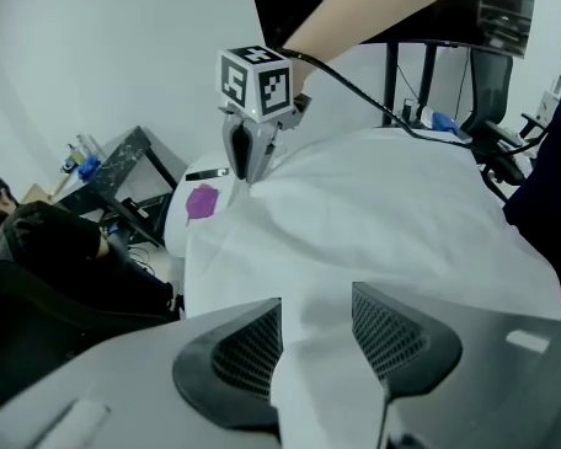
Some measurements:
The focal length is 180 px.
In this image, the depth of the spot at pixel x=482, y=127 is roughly 0.58 meters.
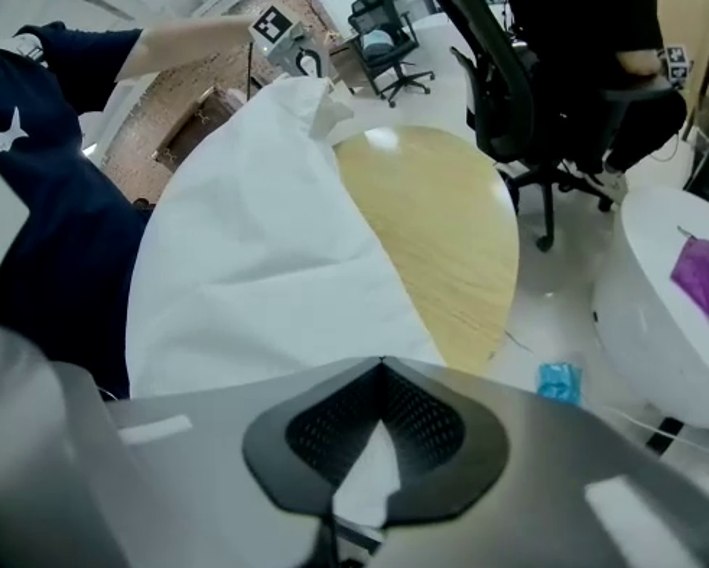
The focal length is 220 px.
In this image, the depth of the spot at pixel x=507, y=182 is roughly 0.67 meters.
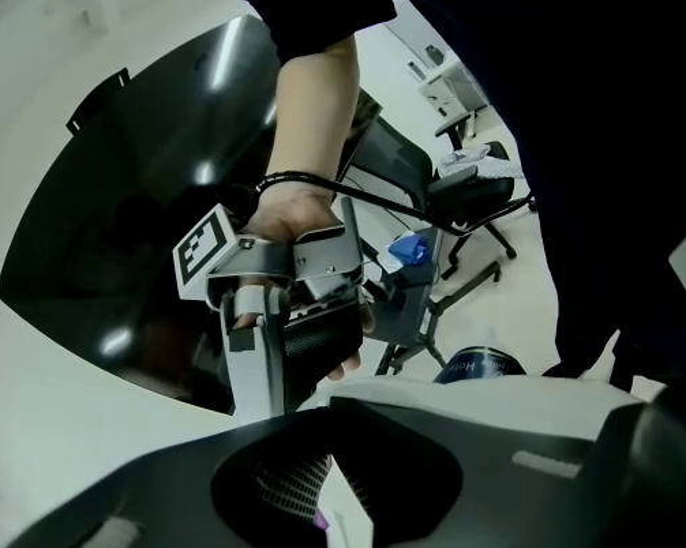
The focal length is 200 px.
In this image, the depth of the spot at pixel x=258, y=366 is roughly 0.10 meters.
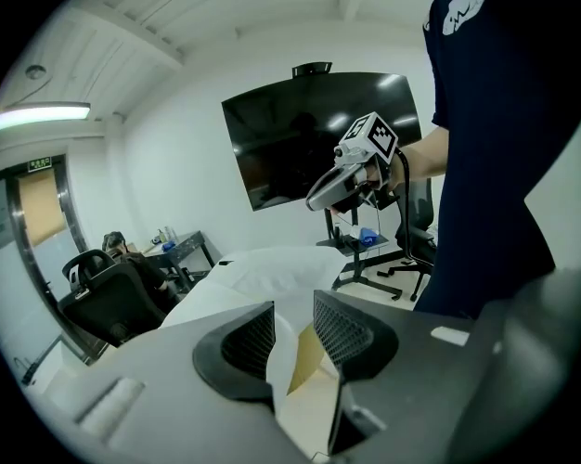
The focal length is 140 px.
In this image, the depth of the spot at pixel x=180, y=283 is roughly 1.38 meters.
